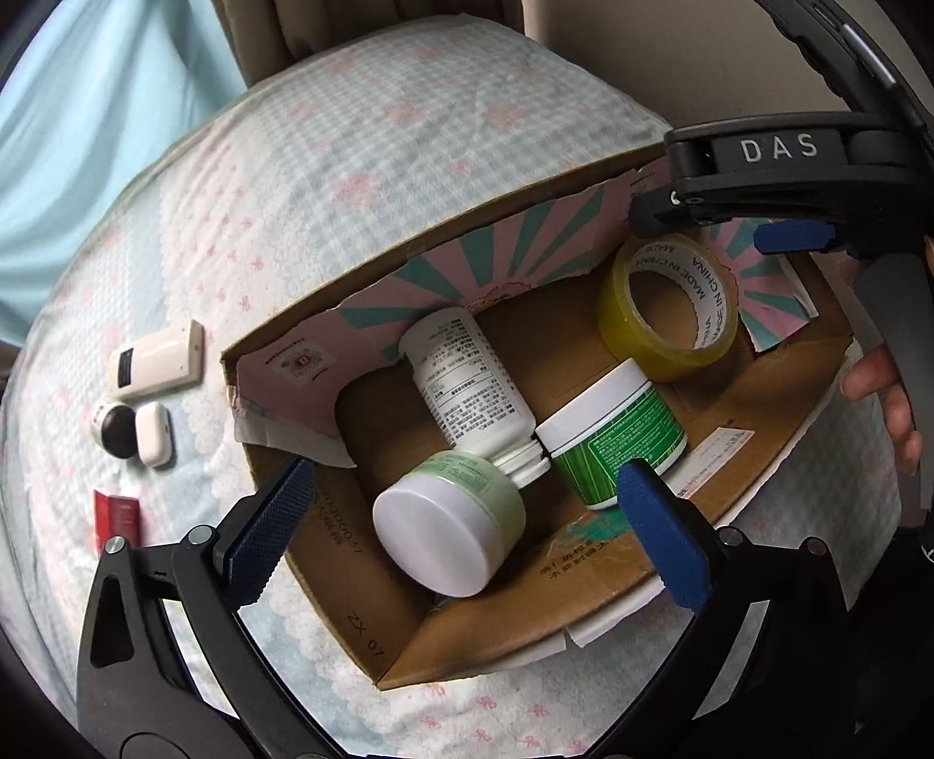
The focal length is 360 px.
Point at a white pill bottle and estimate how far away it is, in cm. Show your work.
Pixel: (467, 386)
Edges: (423, 318), (524, 485)
Span in the image = √((524 - 423)² + (485 - 318)²) = 195 px
Real span ≈ 10.5 cm
Distance from the camera = focal length × real span / span in the image = 360 × 10.5 / 195 = 19.4 cm
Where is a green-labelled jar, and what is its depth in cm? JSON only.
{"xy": [619, 432], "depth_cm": 15.4}
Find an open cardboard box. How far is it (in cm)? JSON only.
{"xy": [584, 590], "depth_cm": 11.5}
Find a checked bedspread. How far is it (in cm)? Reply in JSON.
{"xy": [351, 146], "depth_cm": 30.9}
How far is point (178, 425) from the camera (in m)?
0.242
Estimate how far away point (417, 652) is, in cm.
12.1
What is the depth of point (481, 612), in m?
0.140
